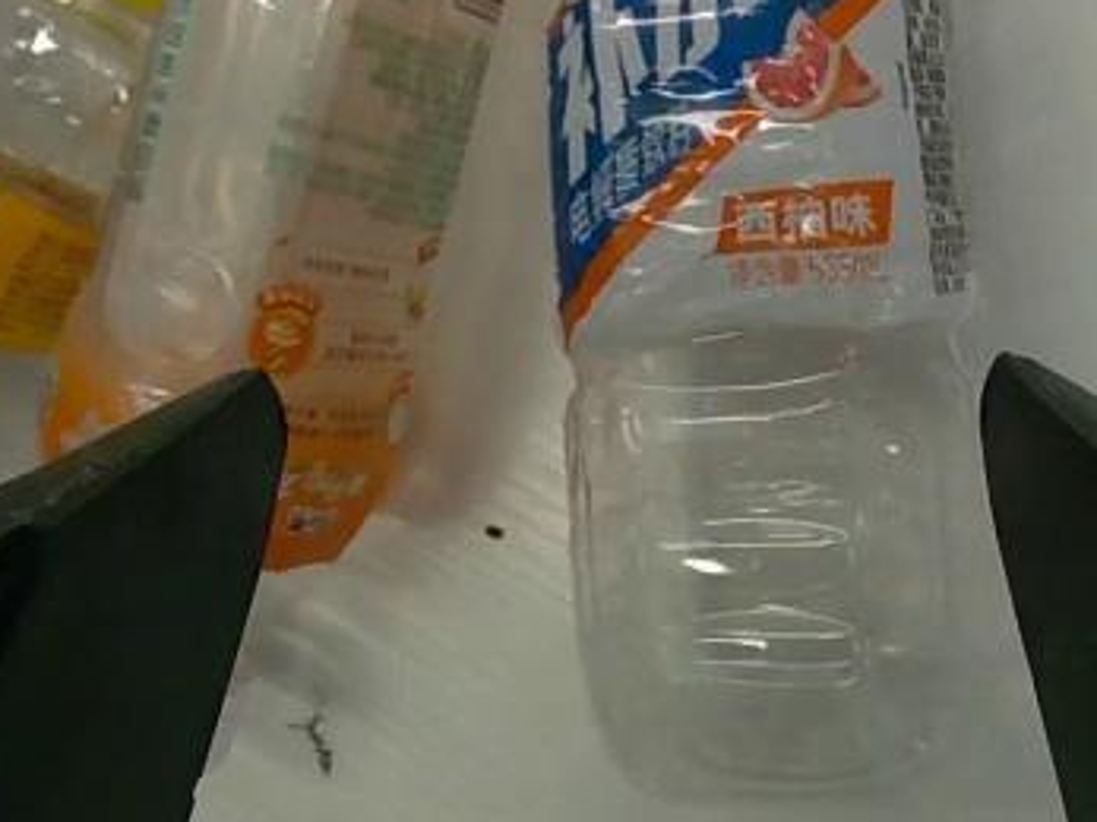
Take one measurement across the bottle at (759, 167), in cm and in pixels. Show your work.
True span ≈ 6.0 cm
Endpoints: (553, 180), (954, 155)
Span in the image = sqrt((954 - 553)^2 + (180 - 155)^2) = 402 px
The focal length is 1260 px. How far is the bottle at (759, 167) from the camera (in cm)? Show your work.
Depth = focal length * true span / span in the image = 1260 * 6.0 / 402 = 18.8 cm
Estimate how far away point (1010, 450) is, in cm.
13.9
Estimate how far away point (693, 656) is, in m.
0.195
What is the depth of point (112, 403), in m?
0.204
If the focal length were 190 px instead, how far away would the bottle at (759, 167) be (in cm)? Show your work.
Depth = focal length * true span / span in the image = 190 * 6.0 / 402 = 2.8 cm
